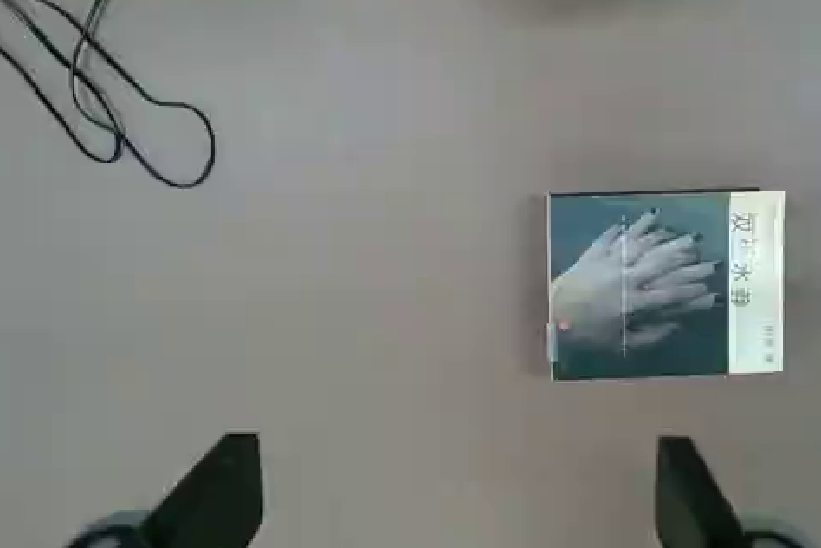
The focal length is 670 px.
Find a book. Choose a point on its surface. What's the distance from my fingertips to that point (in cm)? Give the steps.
Where the fingertips would meet: at (463, 446), depth: about 15.6 cm
Book: at (665, 280), depth: about 59.4 cm
Forward = object depth - fingertip depth = 59.4 - 15.6 = 43.8 cm
Right of the fingertips: about 15.6 cm
Down from the fingertips: about -0.5 cm
Distance = sqrt(forward^2 + right^2 + down^2) = sqrt(43.8^2 + 15.6^2 + (-0.5)^2) = 46.5 cm
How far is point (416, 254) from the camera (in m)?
0.618
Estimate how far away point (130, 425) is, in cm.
64.4
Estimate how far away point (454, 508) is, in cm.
64.4
